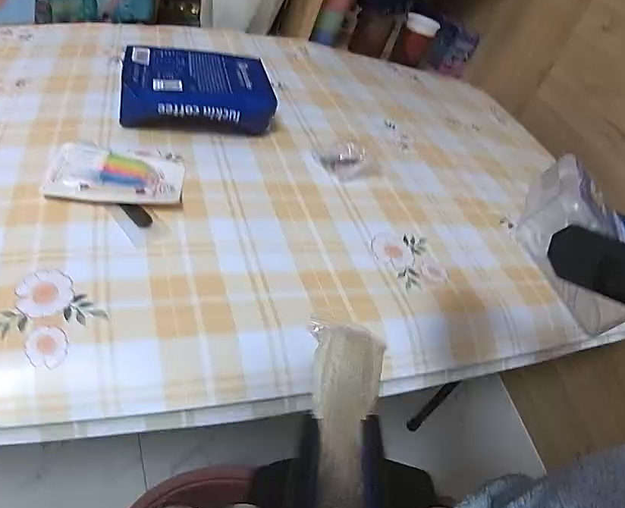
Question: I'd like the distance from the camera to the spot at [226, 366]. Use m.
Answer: about 0.266 m

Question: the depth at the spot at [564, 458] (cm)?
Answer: about 80.3 cm

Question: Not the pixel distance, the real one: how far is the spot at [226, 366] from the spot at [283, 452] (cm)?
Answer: about 54.0 cm

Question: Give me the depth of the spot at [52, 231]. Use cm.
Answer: about 29.1 cm

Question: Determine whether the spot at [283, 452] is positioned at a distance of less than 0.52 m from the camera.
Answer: no

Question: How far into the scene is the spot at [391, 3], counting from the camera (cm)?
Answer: about 96.9 cm

